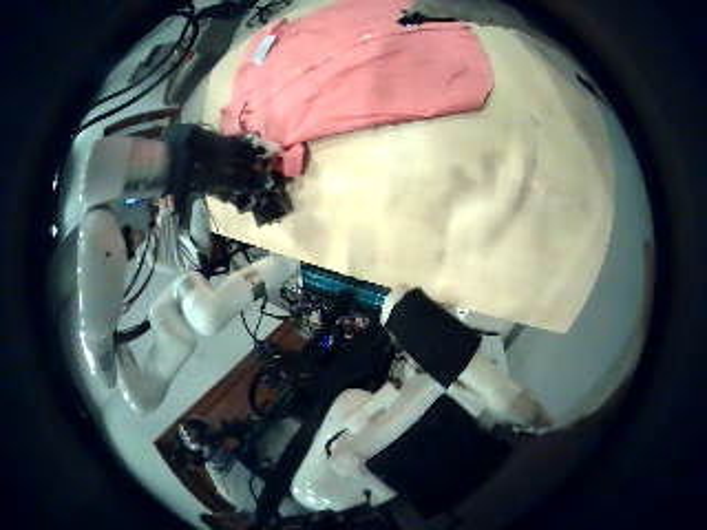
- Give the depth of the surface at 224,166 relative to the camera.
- Looking through the camera, the surface at 224,166 is about 16.7 centimetres away.
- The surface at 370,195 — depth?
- From the lens, the surface at 370,195 is about 28.1 centimetres away.
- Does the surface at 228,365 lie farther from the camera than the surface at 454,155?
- yes
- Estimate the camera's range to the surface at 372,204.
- The distance from the camera to the surface at 372,204 is 28.6 centimetres.
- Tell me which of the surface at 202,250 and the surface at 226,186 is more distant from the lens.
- As for the surface at 202,250 and the surface at 226,186, the farther away is the surface at 202,250.
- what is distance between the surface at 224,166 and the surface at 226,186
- Straight-line distance, the surface at 224,166 to the surface at 226,186: 2.9 centimetres.
